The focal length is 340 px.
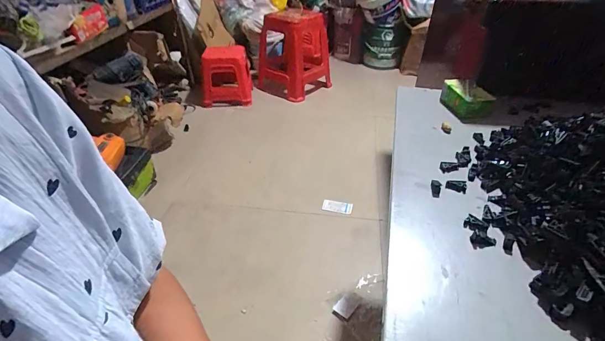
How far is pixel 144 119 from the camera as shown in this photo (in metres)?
1.506

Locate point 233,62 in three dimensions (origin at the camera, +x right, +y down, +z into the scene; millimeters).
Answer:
(-413, -646, 2026)

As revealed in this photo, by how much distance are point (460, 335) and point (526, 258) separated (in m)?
0.146

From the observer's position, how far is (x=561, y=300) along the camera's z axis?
0.356 m

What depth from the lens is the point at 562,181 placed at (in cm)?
46.0

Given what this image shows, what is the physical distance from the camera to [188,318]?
311mm

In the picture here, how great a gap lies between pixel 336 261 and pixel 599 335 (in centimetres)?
79.5

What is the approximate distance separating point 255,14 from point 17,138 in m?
2.370

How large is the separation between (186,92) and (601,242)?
2.212m

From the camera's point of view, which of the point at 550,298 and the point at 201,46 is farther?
the point at 201,46

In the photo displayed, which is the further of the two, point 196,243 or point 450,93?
point 196,243

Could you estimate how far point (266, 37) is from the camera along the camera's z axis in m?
2.225

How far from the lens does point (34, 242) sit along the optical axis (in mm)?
179

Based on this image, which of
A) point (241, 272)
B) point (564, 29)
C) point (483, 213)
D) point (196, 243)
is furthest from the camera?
point (196, 243)

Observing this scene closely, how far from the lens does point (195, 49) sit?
2.089 meters

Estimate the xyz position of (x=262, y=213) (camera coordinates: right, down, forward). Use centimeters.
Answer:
(-14.6, 15.7, 123.3)

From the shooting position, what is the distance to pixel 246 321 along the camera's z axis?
0.917 m

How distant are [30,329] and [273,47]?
7.408ft

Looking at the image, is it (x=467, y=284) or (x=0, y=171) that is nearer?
(x=0, y=171)

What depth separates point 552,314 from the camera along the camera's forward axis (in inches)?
14.01

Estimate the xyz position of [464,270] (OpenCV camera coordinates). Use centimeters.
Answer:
(19.2, 11.9, 40.1)

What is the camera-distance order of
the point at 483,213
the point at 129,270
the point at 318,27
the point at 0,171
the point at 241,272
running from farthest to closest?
the point at 318,27
the point at 241,272
the point at 483,213
the point at 129,270
the point at 0,171

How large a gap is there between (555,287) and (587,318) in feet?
0.124
